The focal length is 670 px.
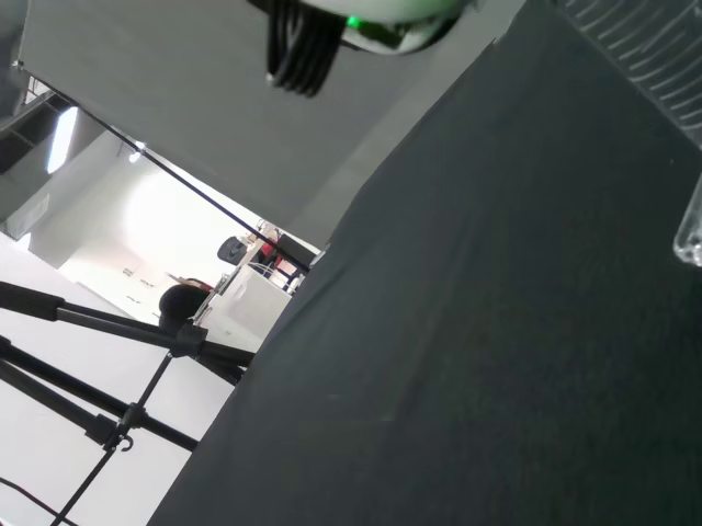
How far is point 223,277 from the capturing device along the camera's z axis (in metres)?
2.801

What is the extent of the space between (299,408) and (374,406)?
0.419ft

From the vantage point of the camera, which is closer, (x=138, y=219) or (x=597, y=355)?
(x=597, y=355)

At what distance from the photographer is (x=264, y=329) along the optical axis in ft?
8.389

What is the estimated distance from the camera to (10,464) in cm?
184.4

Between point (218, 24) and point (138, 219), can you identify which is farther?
point (138, 219)

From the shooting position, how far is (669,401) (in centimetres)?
13.4

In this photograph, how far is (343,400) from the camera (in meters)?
0.334

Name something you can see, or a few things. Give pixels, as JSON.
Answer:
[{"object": "cylinder", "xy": [647, 44]}]

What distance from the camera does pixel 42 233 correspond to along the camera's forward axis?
229.06 inches

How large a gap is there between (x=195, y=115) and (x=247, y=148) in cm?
16.5

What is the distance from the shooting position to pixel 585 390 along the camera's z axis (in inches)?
6.36

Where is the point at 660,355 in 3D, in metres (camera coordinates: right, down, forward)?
(0.066, 0.020, 0.146)

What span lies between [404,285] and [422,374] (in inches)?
4.72

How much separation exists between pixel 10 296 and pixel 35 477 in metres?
1.300

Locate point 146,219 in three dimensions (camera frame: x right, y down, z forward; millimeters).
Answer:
(-1852, -398, 6004)

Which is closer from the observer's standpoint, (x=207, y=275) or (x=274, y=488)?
(x=274, y=488)

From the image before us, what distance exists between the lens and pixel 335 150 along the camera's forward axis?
186.7 centimetres
